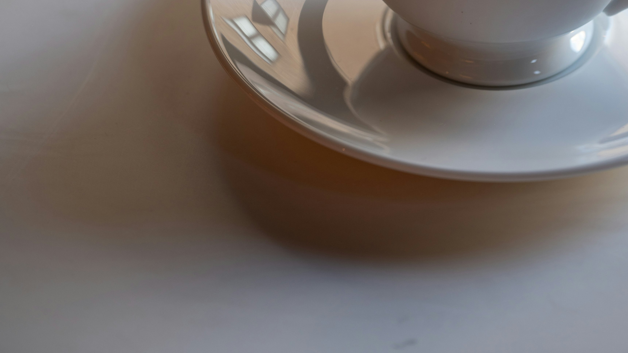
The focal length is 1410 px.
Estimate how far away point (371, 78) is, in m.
0.386
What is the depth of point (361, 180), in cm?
36.1
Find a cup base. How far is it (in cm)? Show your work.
Pixel: (495, 57)
Opposite edges: (402, 46), (581, 57)
Size in the image = √((581 - 402)² + (57 - 46)²) = 179 px
Actual size ≈ 4.9 cm
Distance = focal length · actual size / size in the image = 1410 · 4.9 / 179 = 38.6 cm
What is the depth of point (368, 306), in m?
0.334
